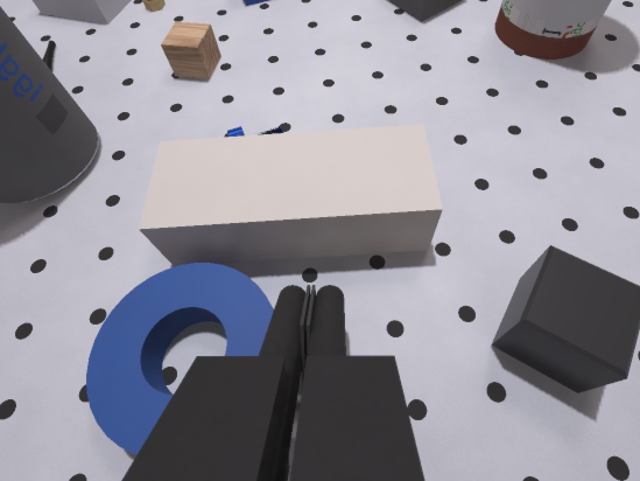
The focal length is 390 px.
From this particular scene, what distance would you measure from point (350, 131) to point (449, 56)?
0.405 ft

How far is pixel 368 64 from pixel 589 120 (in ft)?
0.44

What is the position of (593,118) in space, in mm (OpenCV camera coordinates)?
(156, -69, 213)

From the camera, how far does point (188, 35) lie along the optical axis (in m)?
0.24

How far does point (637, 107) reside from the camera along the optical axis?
214 millimetres

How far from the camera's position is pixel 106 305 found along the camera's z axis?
18.2 cm

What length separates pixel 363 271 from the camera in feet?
0.59

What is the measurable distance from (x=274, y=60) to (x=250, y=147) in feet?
0.38

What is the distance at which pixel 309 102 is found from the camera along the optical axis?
0.773 ft

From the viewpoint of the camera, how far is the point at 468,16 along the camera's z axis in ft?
0.87

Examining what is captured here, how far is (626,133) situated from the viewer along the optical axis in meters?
0.21

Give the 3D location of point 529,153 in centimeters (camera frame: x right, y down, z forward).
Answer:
(11.4, -4.7, 20.4)

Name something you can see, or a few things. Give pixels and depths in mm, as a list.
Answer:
- cube (191, 49): 234 mm
- block (572, 321): 127 mm
- nut (154, 1): 289 mm

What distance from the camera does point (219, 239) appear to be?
0.548 feet

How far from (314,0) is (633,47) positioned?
0.724ft
